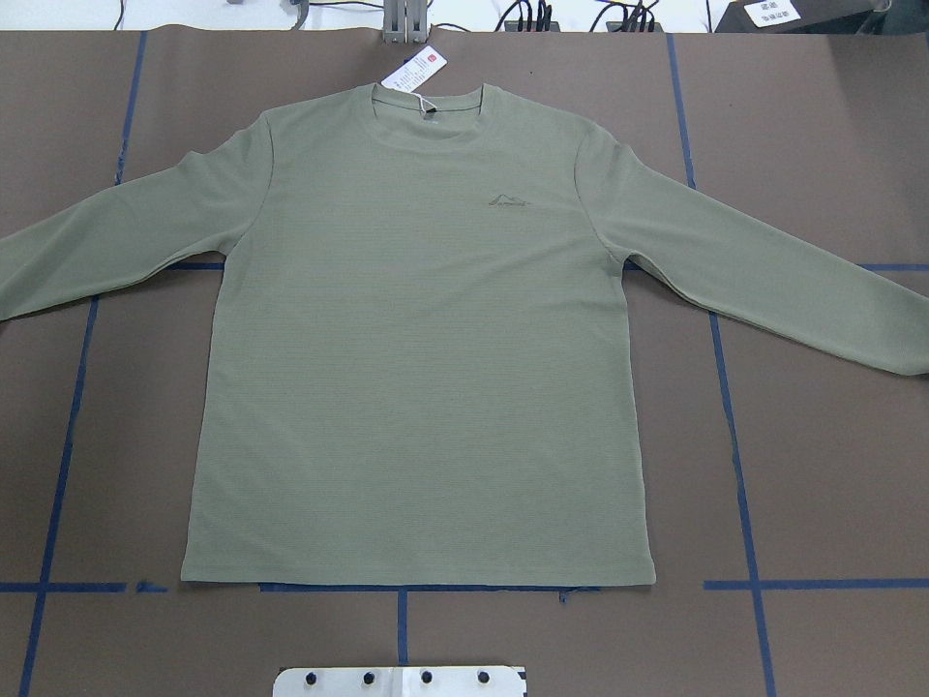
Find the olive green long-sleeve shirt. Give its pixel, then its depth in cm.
(420, 363), 85.2 cm
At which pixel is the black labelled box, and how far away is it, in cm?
(754, 16), 111.0 cm
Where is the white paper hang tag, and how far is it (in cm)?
(417, 69), 101.2 cm
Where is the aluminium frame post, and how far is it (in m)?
(404, 20), 0.987 m
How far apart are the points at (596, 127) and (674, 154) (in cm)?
11.9
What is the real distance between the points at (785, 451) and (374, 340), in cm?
52.0
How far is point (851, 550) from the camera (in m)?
0.781
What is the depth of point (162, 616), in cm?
74.1
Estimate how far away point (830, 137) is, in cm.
98.0
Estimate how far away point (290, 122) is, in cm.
97.4
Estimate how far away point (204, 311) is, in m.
0.874
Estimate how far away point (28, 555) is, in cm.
76.3
